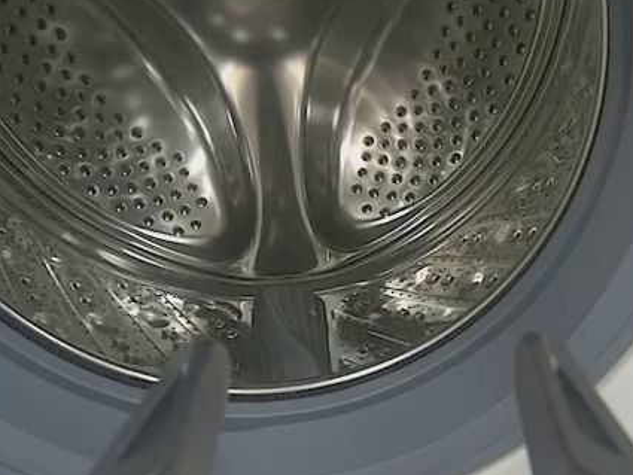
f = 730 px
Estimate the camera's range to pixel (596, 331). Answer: 27.8 cm.
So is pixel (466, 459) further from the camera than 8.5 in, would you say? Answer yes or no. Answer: Yes.
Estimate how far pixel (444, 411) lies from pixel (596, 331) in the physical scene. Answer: 7.7 cm.
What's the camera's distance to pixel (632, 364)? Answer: 28.5 cm.
